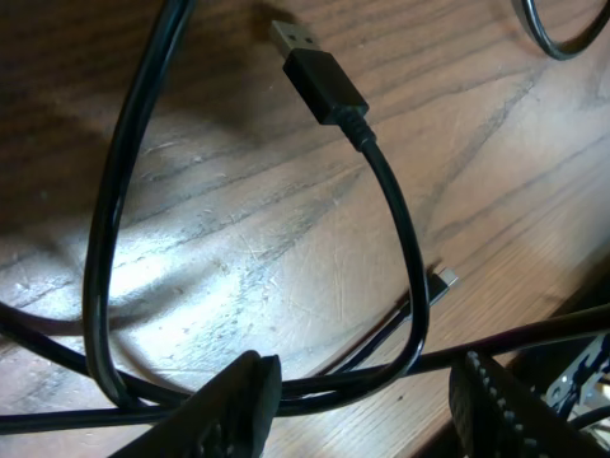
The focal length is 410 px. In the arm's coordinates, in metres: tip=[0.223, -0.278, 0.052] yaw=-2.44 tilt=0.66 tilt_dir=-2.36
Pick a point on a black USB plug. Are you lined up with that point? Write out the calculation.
Black USB plug: pixel (333, 99)
Where the gripper would land, going straight down: (249, 268)
Gap right in the image ≈ 0.014 m
Gap up in the image ≈ 0.057 m
Image right, in the arm's axes = (cos(yaw), sin(yaw)) = (cos(-2.44), sin(-2.44)) = (-0.764, -0.645)
Image up, in the arm's axes = (-sin(yaw), cos(yaw)) = (0.645, -0.764)
Move = gap right * image right + gap up * image up = 0.014 * (-0.764, -0.645) + 0.057 * (0.645, -0.764) = (0.026, -0.053) m
Goal = tip + move = (0.223, -0.278) + (0.026, -0.053) = (0.249, -0.331) m
Distance to move = sqrt(0.026^2 + (-0.053)^2) = 0.059 m
Lined up (within 0.02 m)? 0.059 >= 0.02, so no
